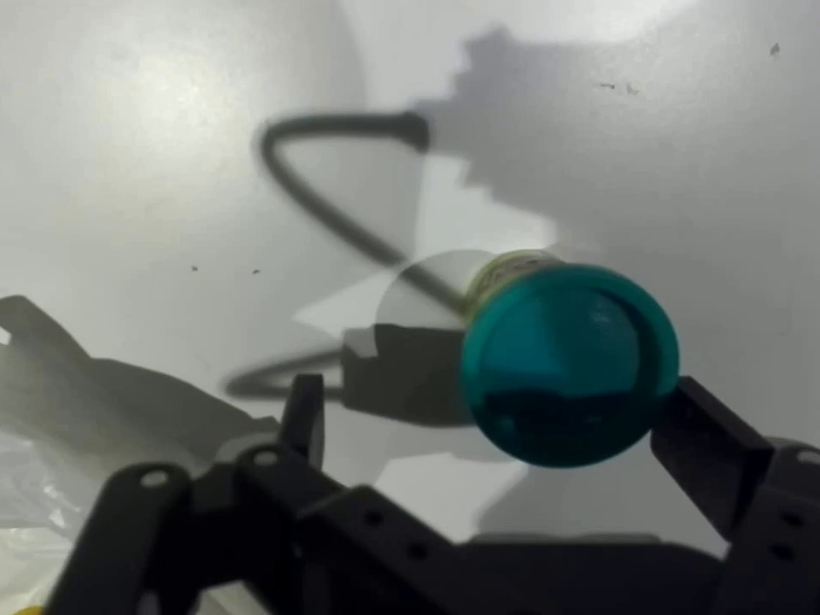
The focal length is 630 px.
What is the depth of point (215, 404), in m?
0.214
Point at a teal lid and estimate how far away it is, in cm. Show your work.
Position in the image: (566, 366)
Endpoints: (460, 355), (679, 365)
Apparent span = √((679 - 460)² + (365 - 355)²) = 219 px
Actual span ≈ 5.1 cm
Depth = focal length · actual span / apparent span = 630 · 5.1 / 219 = 14.7 cm
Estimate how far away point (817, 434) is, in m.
0.211
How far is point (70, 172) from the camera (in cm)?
19.1
